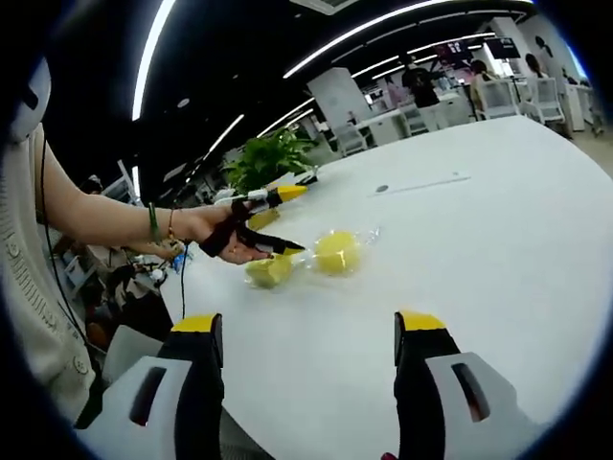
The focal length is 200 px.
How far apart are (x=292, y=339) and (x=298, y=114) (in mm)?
5924

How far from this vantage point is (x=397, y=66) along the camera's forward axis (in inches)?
159.84

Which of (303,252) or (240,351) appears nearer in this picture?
(240,351)

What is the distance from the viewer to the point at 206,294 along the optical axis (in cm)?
53.3

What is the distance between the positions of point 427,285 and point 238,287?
42.2 cm

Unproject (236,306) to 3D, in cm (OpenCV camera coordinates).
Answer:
(-16.0, 17.8, 40.6)

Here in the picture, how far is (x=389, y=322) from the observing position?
210 millimetres

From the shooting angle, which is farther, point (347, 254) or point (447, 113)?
point (447, 113)

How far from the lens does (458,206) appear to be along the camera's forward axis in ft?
0.990

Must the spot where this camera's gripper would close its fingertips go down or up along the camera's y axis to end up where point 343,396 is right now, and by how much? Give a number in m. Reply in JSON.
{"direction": "down", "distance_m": 0.123}

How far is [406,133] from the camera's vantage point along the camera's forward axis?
2.710 m

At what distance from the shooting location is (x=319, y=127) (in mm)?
5247

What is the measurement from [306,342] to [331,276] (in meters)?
0.131

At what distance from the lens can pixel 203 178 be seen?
5.380 meters

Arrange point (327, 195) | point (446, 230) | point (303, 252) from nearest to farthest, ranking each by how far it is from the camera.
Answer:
point (446, 230)
point (303, 252)
point (327, 195)

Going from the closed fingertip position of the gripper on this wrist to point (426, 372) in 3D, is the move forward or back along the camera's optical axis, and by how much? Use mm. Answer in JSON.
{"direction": "back", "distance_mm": 78}

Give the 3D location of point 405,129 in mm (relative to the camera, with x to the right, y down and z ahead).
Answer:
(1539, -1520, 2656)

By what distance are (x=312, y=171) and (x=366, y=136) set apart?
2.401 meters

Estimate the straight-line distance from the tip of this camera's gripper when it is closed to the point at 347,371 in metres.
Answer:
0.123

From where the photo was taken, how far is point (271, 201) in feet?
1.085

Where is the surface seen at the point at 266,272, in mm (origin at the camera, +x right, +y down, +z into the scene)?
(-84, 94, 399)

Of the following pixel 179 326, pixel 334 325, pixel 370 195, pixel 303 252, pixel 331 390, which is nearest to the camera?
pixel 179 326

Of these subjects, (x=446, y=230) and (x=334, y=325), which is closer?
(x=334, y=325)

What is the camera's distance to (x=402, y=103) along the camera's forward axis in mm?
2356

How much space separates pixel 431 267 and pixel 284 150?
0.699 meters

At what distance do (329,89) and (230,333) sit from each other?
606.4 centimetres

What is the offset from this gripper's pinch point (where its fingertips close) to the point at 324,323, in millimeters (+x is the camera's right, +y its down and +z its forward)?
(12, 82, 134)
